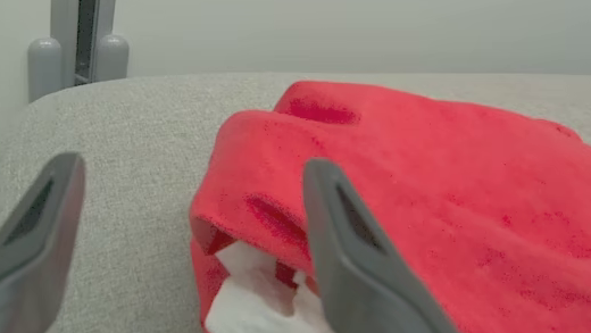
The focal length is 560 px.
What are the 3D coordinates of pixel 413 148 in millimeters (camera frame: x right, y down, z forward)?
(40, -7, 202)

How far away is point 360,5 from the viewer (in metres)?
0.759

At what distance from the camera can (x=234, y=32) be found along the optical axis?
69.8 cm

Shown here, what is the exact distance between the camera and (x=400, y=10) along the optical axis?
2.618 ft

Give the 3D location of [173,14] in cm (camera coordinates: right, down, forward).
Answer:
(-14.4, -18.1, 63.9)

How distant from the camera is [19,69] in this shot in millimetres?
592

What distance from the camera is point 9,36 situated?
0.560m

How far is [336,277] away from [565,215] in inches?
5.96

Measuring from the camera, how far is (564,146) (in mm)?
237

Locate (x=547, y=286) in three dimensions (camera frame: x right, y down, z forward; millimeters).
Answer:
(69, 33, 170)

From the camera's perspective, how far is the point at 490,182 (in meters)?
0.213

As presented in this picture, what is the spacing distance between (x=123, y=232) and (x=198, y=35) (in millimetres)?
451

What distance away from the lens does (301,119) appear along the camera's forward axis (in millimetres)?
182

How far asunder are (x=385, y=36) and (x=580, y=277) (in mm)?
684

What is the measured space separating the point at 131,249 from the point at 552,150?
0.186m

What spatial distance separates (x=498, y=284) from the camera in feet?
0.551
